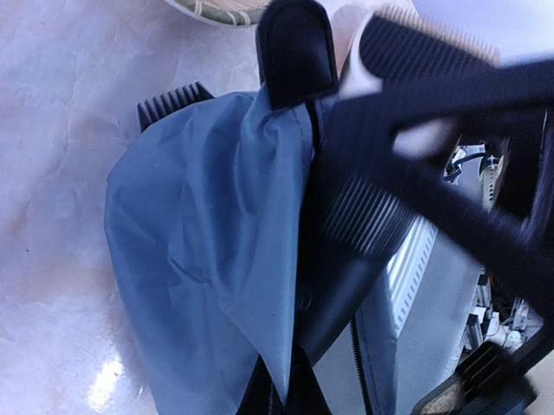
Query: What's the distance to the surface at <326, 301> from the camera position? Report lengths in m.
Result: Roughly 0.086 metres.
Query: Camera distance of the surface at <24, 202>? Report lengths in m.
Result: Roughly 0.110 metres.
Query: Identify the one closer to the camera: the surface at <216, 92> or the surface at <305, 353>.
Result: The surface at <305, 353>.
